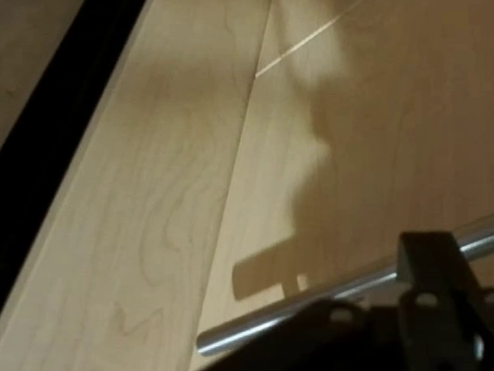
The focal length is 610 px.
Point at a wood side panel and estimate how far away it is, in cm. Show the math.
Pixel: (150, 254)
Endpoints: (64, 184), (213, 252)
Apparent size = sqrt((213 - 64)**2 + (252 - 184)**2) = 164 px
Physical size ~ 9.1 cm
Distance = focal length * physical size / apparent size = 610 * 9.1 / 164 = 33.8 cm
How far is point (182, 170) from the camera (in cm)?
37.3
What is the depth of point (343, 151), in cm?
32.7
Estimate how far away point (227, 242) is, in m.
0.356
